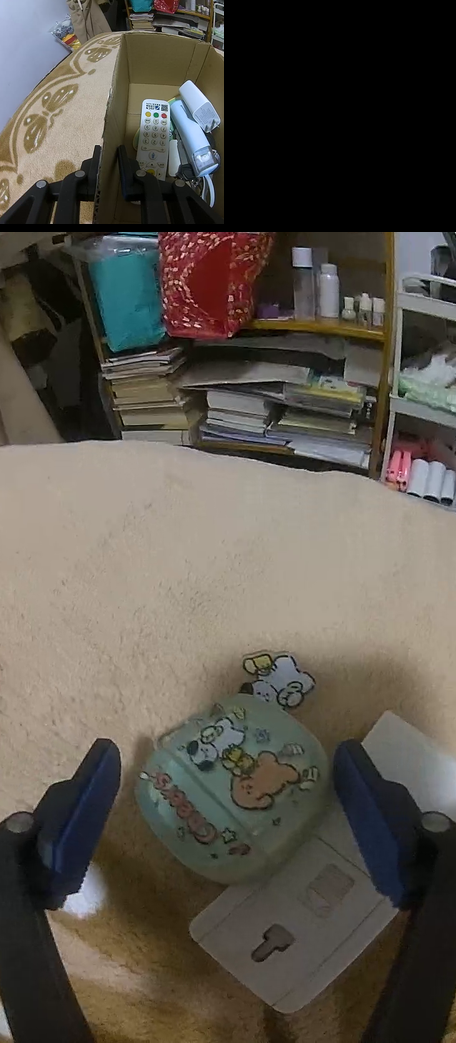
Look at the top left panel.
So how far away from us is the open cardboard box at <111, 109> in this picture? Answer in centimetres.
It's roughly 9.4 cm from the lens.
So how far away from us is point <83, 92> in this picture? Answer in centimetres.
It's roughly 27.3 cm from the lens.
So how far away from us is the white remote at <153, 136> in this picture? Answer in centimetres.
It's roughly 15.1 cm from the lens.
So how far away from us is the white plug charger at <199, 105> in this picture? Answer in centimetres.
It's roughly 12.3 cm from the lens.
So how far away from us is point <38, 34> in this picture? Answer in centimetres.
It's roughly 79.6 cm from the lens.
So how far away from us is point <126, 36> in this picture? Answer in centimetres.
It's roughly 15.6 cm from the lens.
